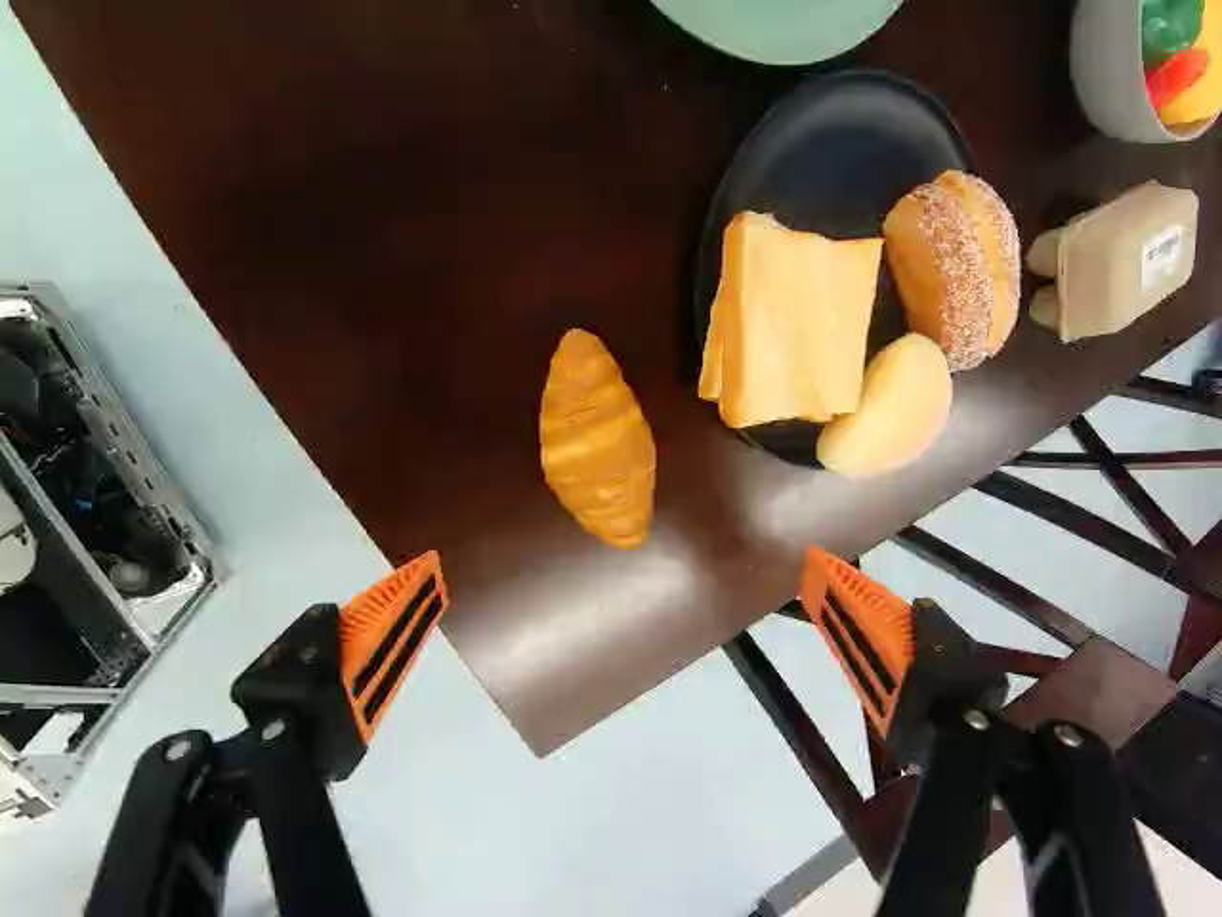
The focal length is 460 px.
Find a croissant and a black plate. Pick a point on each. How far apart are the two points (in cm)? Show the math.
Croissant: at (596, 440), depth ≈ 25.4 cm
Black plate: at (821, 144), depth ≈ 28.3 cm
Difference in the image plane ≈ 23.4 cm
Depth difference = 28.3 - 25.4 = 2.9 cm
Distance = √(difference in the image plane² + depth difference²) = √(23.4² + 2.9²) = 23.6 cm
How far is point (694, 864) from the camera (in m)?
1.77
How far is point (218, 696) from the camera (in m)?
1.02
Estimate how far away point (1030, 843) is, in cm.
9.9
